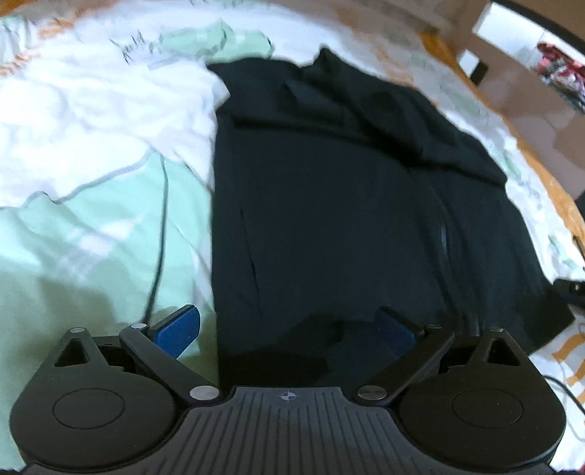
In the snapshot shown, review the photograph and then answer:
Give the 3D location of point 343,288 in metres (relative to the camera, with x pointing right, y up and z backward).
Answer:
(0.033, -0.033, -0.178)

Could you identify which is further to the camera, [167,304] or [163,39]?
[163,39]

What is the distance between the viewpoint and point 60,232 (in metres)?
0.122

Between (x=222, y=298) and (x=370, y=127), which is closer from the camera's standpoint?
(x=222, y=298)

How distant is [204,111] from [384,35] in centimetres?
97.3

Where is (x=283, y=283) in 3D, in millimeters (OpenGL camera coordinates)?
(-6, -27, -168)

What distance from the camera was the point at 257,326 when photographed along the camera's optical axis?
5.92 inches

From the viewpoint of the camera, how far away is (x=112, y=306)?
121mm

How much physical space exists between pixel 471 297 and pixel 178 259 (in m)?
0.239

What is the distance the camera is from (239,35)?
44.7cm

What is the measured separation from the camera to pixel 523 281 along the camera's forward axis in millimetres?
250

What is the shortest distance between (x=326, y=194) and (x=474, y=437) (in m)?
0.199

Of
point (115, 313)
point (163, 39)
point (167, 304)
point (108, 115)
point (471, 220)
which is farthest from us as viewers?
point (163, 39)

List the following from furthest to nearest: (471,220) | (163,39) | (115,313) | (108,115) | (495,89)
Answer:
(495,89)
(163,39)
(471,220)
(108,115)
(115,313)

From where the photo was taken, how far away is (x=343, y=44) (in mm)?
577

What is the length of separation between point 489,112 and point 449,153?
54.0 centimetres

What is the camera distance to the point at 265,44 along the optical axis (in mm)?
446

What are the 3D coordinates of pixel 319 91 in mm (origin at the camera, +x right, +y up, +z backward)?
(33, 179, -313)

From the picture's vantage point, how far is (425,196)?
0.271 meters

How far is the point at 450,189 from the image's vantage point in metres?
0.300

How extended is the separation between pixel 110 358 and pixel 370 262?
0.558ft

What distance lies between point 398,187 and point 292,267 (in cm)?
15.2

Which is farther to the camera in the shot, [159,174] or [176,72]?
[176,72]
